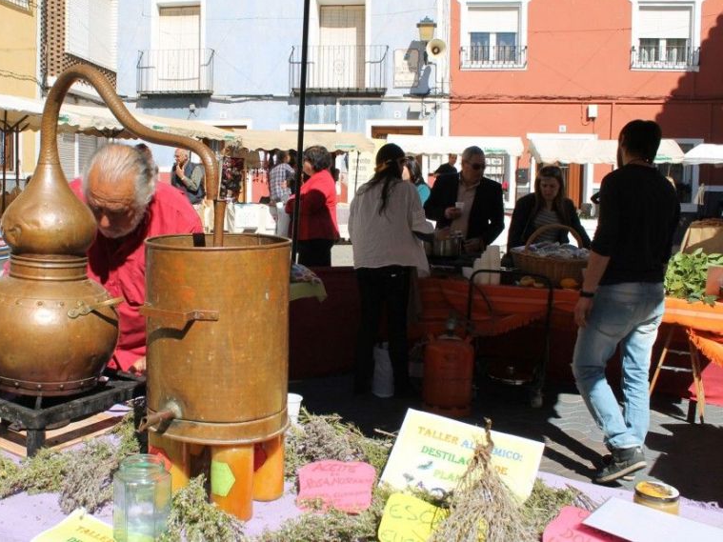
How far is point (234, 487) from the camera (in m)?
1.456
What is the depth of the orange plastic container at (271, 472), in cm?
156.3
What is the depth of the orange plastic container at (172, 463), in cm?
150.1
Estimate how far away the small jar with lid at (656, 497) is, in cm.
143.2
